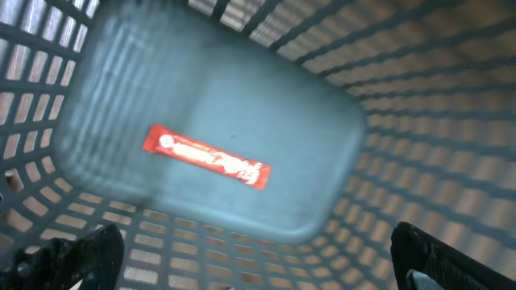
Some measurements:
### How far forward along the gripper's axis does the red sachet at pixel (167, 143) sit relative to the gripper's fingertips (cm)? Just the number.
20.4

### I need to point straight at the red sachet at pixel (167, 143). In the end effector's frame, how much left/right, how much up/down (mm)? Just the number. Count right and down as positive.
(-106, 60)

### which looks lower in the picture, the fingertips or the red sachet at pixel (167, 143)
the fingertips

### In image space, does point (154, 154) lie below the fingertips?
no

